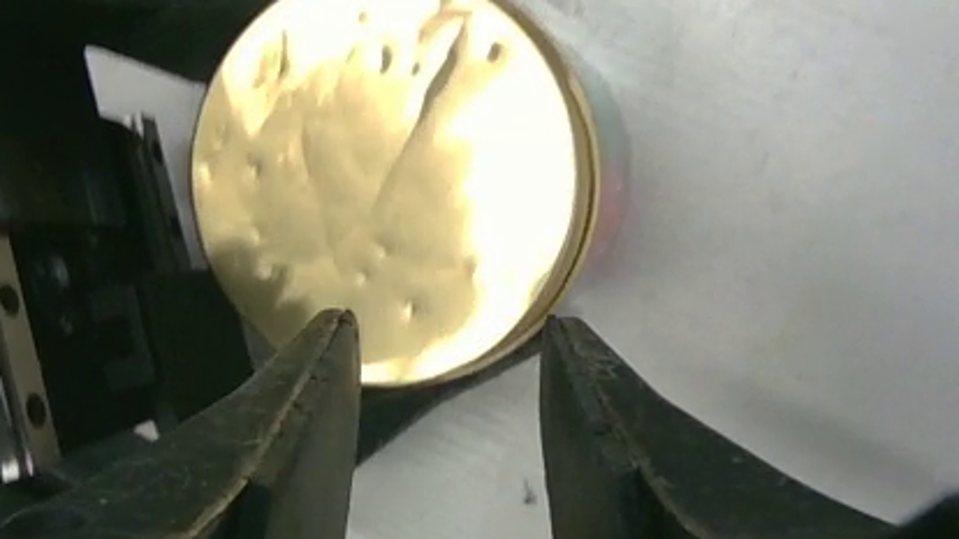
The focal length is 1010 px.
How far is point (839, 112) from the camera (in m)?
0.232
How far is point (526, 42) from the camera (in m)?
0.185
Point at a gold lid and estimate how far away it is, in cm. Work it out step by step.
Position in the image: (394, 137)
Opposite edges: (206, 93), (579, 252)
Apparent span = √((579 − 206)² + (252 − 93)²) = 405 px
Physical span ≈ 8.2 cm
Distance = focal length × physical span ÷ apparent span = 1010 × 8.2 ÷ 405 = 20.4 cm
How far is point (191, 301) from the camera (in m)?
0.214
